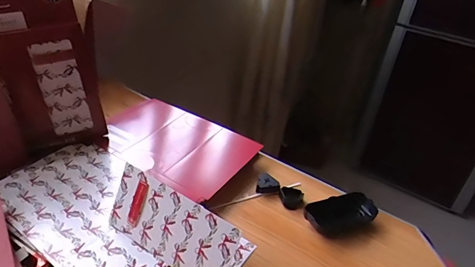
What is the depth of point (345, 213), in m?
0.535
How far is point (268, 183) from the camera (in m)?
0.584
